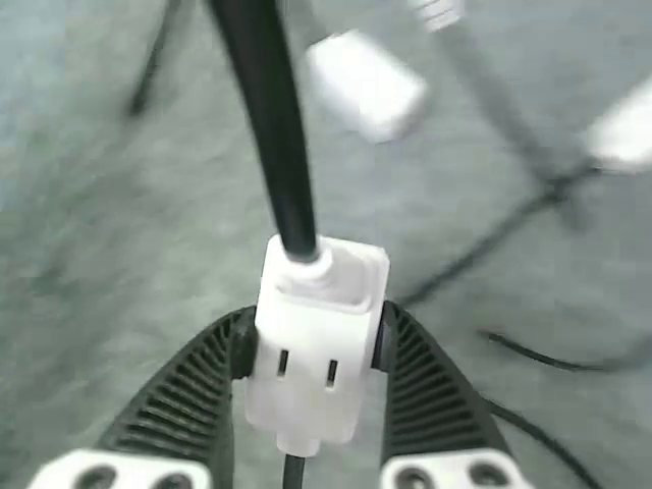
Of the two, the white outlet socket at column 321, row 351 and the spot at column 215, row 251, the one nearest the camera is the white outlet socket at column 321, row 351.
